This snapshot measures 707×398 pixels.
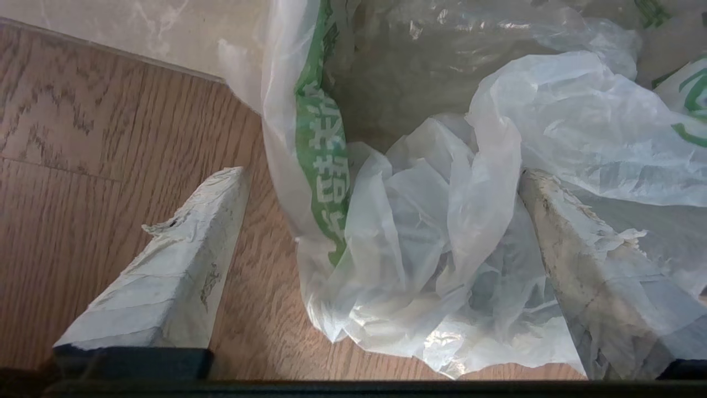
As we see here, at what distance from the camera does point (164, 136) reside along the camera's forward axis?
36.9cm

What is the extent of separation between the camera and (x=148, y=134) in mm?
366

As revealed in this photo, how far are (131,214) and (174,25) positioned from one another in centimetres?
20.0

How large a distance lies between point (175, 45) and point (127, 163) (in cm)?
13.2

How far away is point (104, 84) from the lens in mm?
355

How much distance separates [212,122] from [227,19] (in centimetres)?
10.9

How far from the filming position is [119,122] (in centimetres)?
36.0

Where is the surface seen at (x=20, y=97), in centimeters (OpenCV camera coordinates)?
(-32.5, -10.2, 34.3)

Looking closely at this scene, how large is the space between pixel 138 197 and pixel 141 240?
0.150 feet

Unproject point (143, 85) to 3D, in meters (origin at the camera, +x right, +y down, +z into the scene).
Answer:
(-0.216, -0.120, 0.362)

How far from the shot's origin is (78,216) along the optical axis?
1.180ft

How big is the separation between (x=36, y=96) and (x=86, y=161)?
0.075m

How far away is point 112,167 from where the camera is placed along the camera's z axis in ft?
1.188

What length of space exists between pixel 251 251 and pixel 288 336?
0.352ft

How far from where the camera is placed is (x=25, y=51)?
0.340 m

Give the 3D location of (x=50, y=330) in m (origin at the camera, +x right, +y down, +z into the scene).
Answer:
(-0.313, 0.132, 0.364)

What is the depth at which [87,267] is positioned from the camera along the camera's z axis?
36.5 cm

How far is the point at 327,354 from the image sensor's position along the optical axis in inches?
16.41
